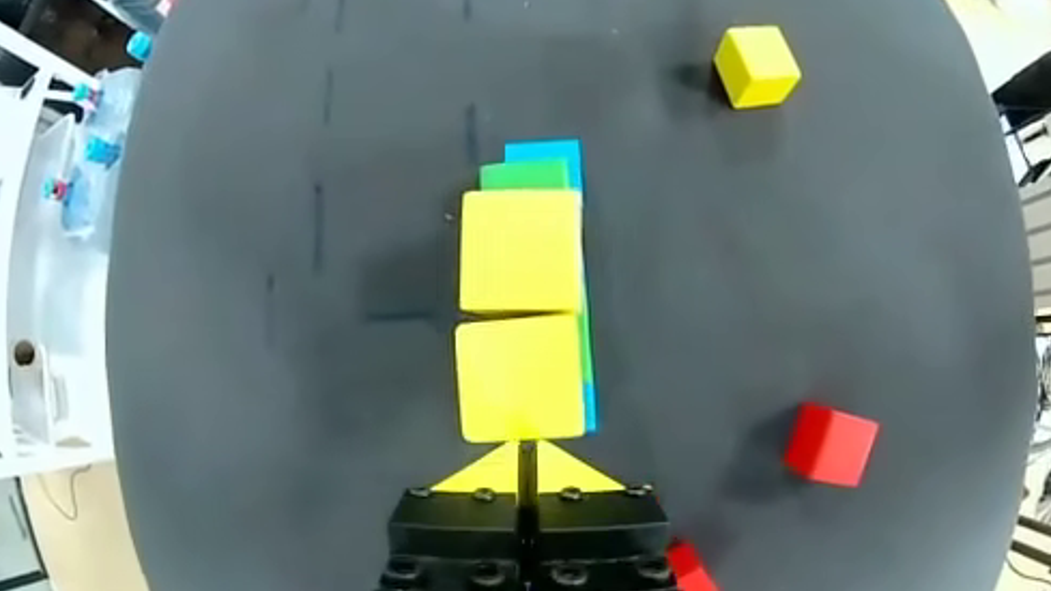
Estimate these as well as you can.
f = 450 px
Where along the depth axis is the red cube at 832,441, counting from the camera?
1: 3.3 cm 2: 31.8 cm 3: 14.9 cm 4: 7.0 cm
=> 3
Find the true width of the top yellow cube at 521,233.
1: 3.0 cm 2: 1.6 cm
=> 1
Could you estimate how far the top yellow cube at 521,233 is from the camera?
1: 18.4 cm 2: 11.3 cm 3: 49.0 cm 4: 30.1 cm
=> 2
